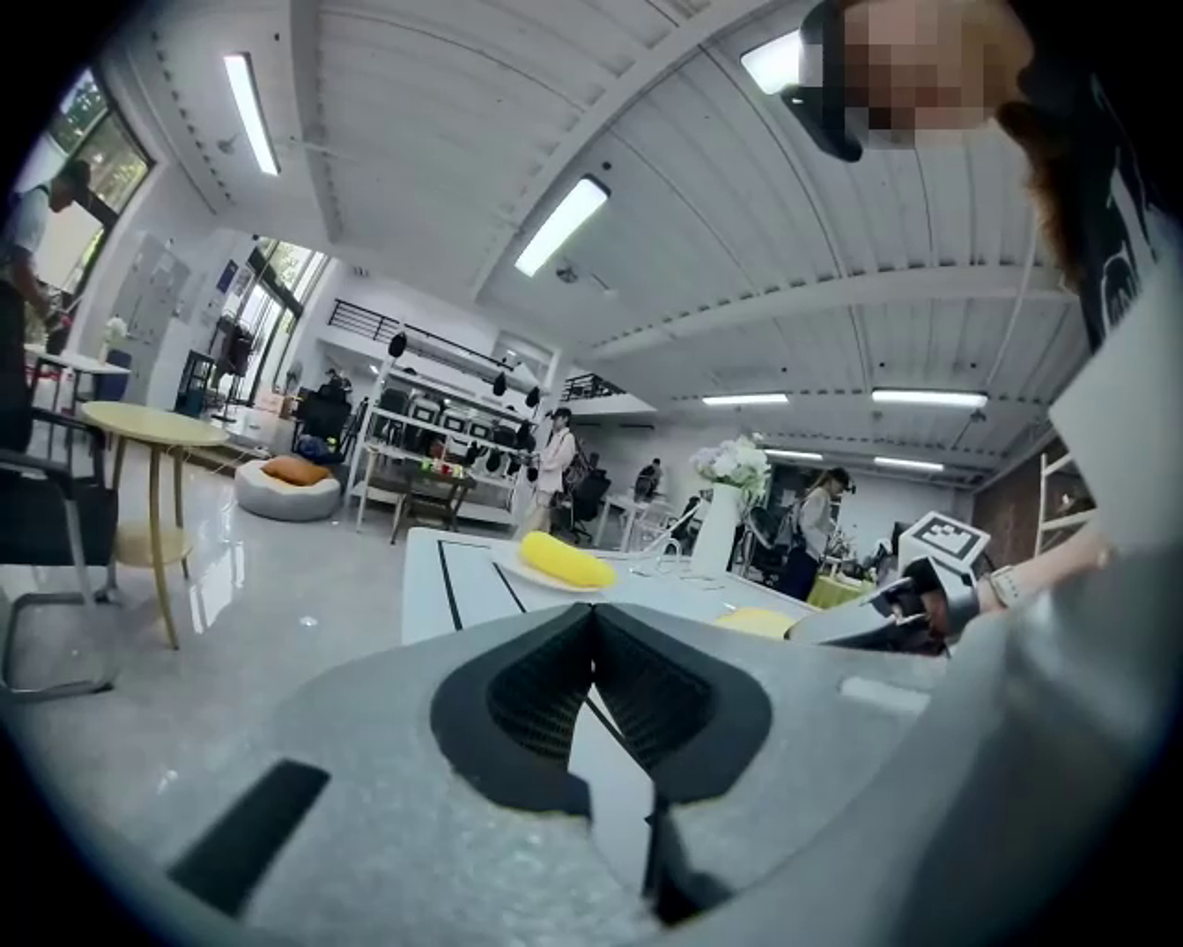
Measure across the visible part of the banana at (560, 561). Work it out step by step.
Real size ≈ 15.0 cm
Endpoints: (522, 544), (611, 585)
Apparent size = √((611 - 522)² + (585 - 544)²) = 98 px
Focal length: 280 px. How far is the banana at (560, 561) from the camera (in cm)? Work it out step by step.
Depth = focal length × real size / apparent size = 280 × 15.0 / 98 = 42.9 cm
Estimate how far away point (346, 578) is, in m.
1.346
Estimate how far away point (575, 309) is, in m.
3.215
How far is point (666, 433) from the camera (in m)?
5.051
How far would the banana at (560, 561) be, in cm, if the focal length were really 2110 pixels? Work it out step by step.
Depth = focal length × real size / apparent size = 2110 × 15.0 / 98 = 323.0 cm
